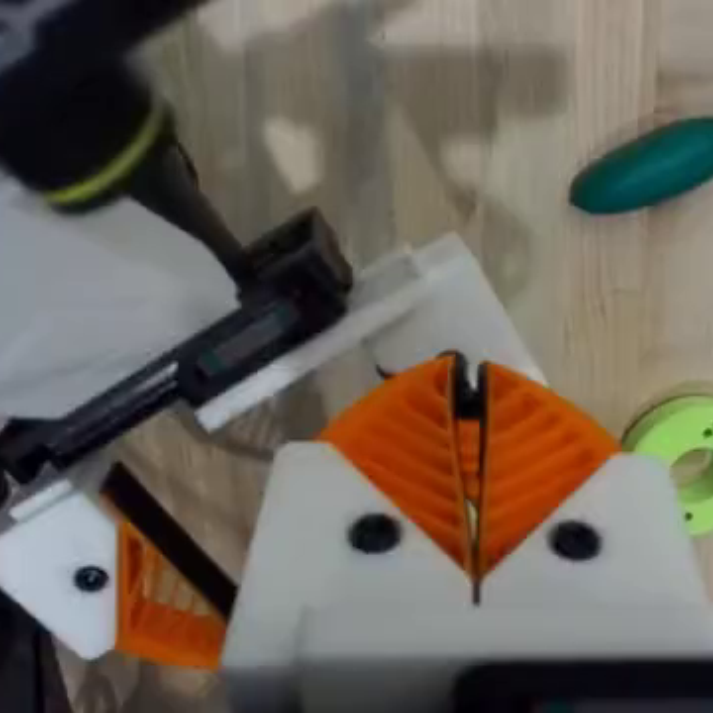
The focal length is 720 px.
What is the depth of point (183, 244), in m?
0.16
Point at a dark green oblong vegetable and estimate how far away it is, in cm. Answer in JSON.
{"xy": [682, 155], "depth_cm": 35.5}
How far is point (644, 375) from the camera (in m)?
0.42
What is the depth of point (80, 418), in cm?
18.5
